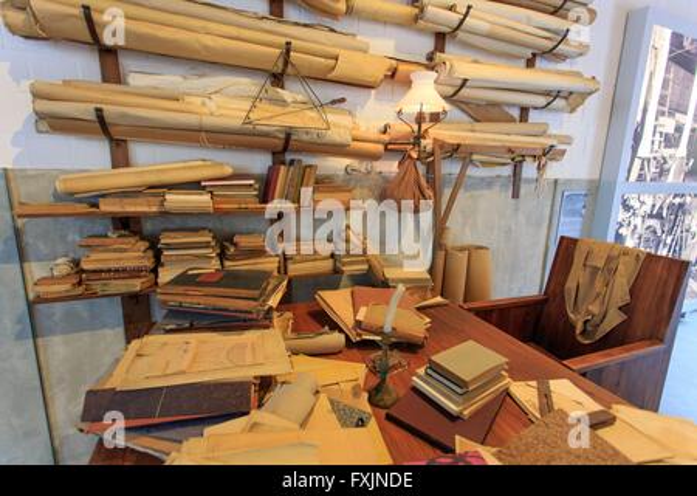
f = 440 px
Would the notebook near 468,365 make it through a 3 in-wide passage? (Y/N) N
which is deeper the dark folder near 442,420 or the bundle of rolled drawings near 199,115 the bundle of rolled drawings
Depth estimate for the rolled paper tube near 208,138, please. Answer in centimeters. approximately 158.6 cm
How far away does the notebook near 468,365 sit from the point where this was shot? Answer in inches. approximately 41.8 in
